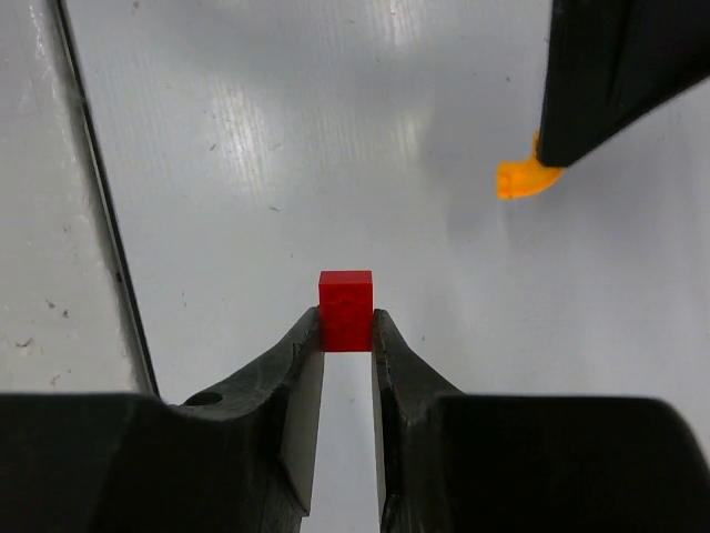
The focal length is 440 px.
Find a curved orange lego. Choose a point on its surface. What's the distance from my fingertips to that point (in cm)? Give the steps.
Where the fingertips would meet: at (348, 318), depth ≈ 14.9 cm
Curved orange lego: at (521, 178), depth ≈ 20.6 cm
Forward = object depth − fingertip depth = 20.6 − 14.9 = 5.7 cm
Right of the fingertips ≈ 8.0 cm
Down from the fingertips ≈ -5.9 cm
Distance = √(forward² + right² + down²) = √(5.7² + 8.0² + (-5.9)²) = 11.5 cm
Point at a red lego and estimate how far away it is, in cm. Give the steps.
Pixel: (346, 289)
Edges: (345, 271), (345, 351)
Size in the image = 351 − 271 = 80 px
Actual size ≈ 2.5 cm
Depth = focal length × actual size ÷ size in the image = 440 × 2.5 ÷ 80 = 13.8 cm
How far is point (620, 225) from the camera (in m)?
0.298
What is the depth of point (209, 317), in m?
0.307
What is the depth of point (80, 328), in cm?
30.3
